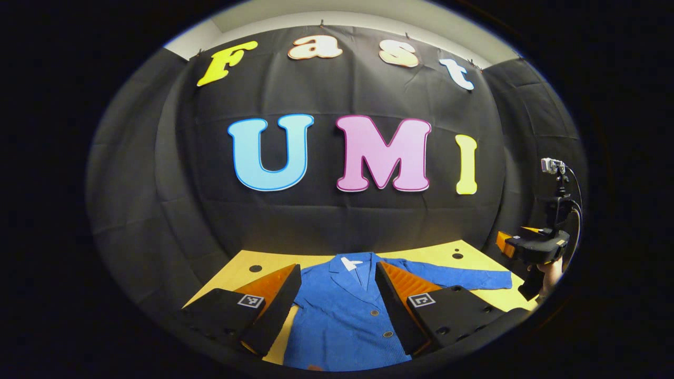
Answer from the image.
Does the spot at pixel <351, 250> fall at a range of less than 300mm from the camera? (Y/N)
N
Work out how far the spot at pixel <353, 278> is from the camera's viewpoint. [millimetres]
approximately 509mm
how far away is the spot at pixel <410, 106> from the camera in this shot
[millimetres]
approximately 536mm
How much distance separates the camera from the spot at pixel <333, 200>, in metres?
approximately 0.63m
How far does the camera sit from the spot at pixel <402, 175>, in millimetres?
approximately 602mm
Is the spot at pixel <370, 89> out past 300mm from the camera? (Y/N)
Y
